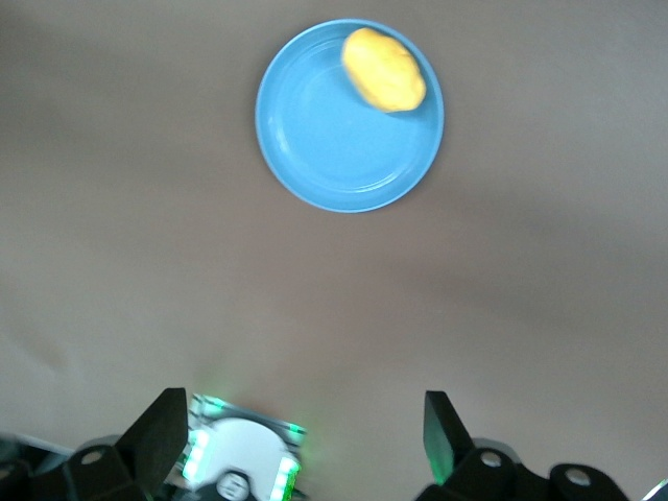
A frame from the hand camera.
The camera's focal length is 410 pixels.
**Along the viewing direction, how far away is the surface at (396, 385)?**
608 millimeters.

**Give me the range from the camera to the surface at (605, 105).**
412 millimeters.

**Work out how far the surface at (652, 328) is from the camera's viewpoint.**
516 millimeters.

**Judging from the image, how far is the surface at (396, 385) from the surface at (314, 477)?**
270 millimeters.

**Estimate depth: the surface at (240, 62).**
432 millimeters.

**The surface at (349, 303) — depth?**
553 millimeters.

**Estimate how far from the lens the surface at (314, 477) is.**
725 millimeters.

